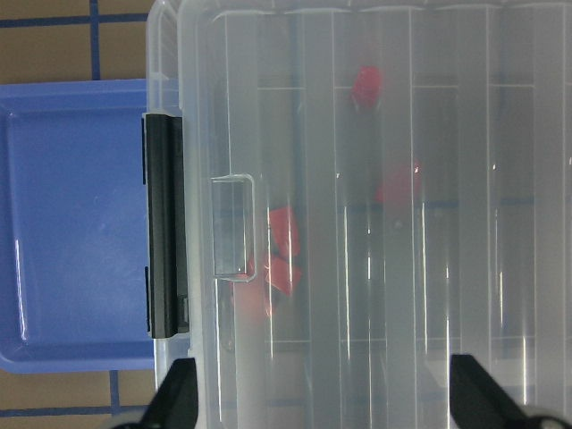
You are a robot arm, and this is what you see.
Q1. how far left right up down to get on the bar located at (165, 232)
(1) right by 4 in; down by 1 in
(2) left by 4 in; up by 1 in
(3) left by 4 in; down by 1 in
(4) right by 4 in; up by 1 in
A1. (2) left by 4 in; up by 1 in

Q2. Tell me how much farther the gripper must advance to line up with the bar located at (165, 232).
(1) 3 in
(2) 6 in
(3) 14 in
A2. (2) 6 in

